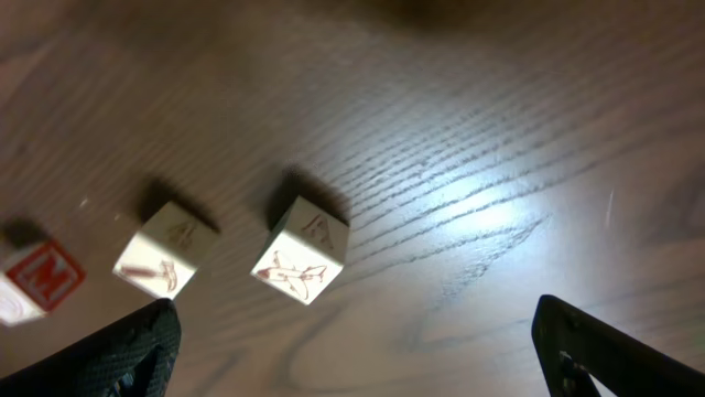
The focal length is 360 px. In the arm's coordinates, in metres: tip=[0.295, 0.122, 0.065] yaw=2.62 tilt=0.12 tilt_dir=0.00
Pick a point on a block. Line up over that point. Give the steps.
Block: pixel (302, 257)
Where the gripper would land: (367, 195)
Gap right in the picture ≈ -0.025 m
Gap up in the picture ≈ -0.015 m
Picture right, in the arm's axes = (cos(yaw), sin(yaw)) = (cos(2.62), sin(2.62)) = (-0.867, 0.498)
Picture up, in the arm's axes = (-sin(yaw), cos(yaw)) = (-0.498, -0.867)
Move = gap right · picture right + gap up · picture up = -0.025 · (-0.867, 0.498) + (-0.015) · (-0.498, -0.867) = (0.029, 0.001) m
New position = tip + move = (0.295, 0.122) + (0.029, 0.001) = (0.324, 0.123) m
Distance to move = √(0.029² + 0.001²) = 0.029 m
Lined up to begin with (within 0.02 m)? 0.029 ≥ 0.02, so no
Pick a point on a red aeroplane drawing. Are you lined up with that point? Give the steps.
Red aeroplane drawing: pixel (282, 274)
Where the gripper would land: (367, 195)
Gap right in the picture ≈ -0.034 m
Gap up in the picture ≈ -0.025 m
Picture right, in the arm's axes = (cos(yaw), sin(yaw)) = (cos(2.62), sin(2.62)) = (-0.867, 0.498)
Picture up, in the arm's axes = (-sin(yaw), cos(yaw)) = (-0.498, -0.867)
Move = gap right · picture right + gap up · picture up = -0.034 · (-0.867, 0.498) + (-0.025) · (-0.498, -0.867) = (0.042, 0.005) m
New position = tip + move = (0.295, 0.122) + (0.042, 0.005) = (0.337, 0.127) m
Distance to move = √(0.042² + 0.005²) = 0.042 m
Lined up (within 0.02 m)? 0.042 ≥ 0.02, so no
